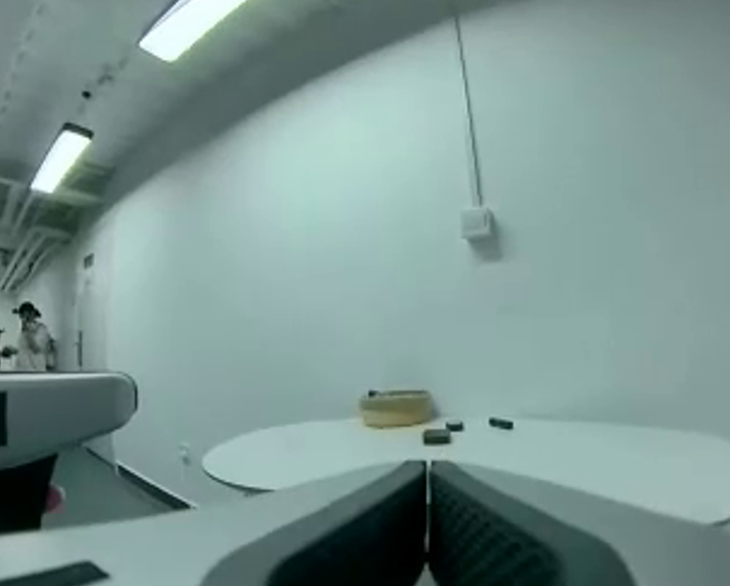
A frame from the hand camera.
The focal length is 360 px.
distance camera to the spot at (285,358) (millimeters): 942
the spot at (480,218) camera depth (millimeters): 664
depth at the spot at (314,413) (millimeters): 889
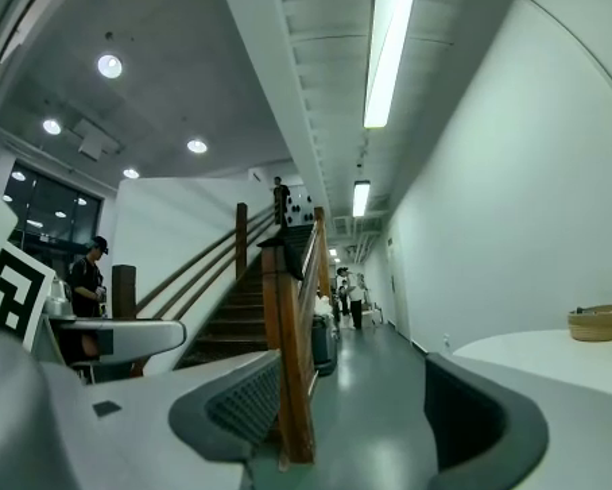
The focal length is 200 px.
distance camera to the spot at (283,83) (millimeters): 1227
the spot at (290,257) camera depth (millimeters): 1093
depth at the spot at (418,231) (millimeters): 2186
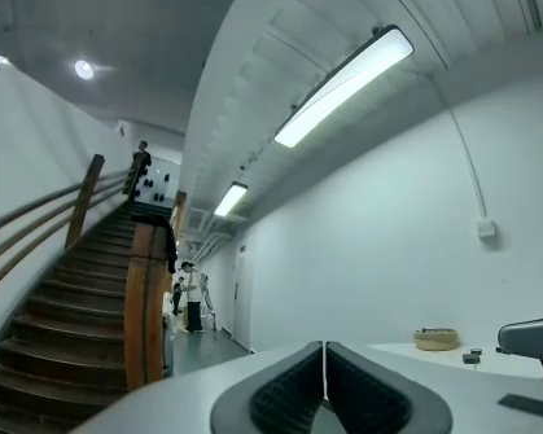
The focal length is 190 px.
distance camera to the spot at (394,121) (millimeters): 1304
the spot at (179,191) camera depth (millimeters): 3044
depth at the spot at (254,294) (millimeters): 2946
